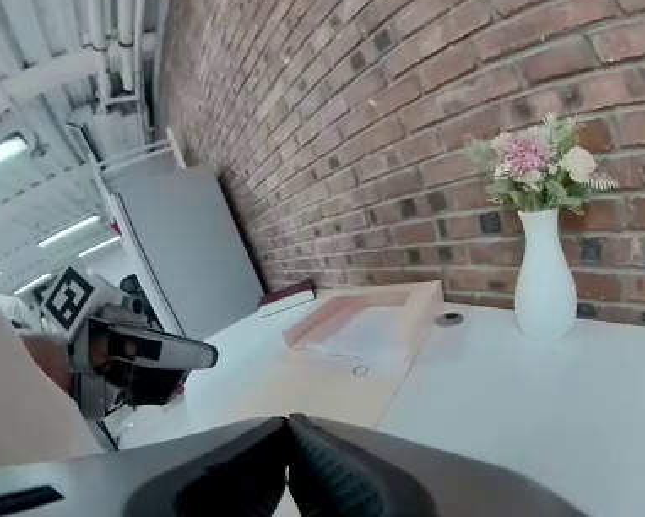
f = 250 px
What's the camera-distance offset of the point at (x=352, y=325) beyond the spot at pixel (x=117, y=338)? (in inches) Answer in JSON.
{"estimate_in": 18.0}
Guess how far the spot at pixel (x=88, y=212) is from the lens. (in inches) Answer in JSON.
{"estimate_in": 148.5}
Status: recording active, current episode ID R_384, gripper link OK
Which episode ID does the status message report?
R_384
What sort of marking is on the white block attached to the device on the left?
It has a black-and-white square marker pattern, like a blocky printed code.
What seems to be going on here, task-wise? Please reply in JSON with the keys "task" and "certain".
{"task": "using handheld grippers at a white table, possibly to handle the items on it", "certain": false}
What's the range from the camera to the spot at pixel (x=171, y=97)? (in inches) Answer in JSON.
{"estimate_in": 67.4}
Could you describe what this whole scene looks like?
A white table stands against a brick wall, with a white vase of flowers, a shallow pale pink tray-like object and a dark red and white book-like item on it. On the left someone's arm reaches in beside a handheld gripper device, and dark gripper fingers show at the bottom. Pipes and bright strip lights run across the ceiling, and the view is tilted.
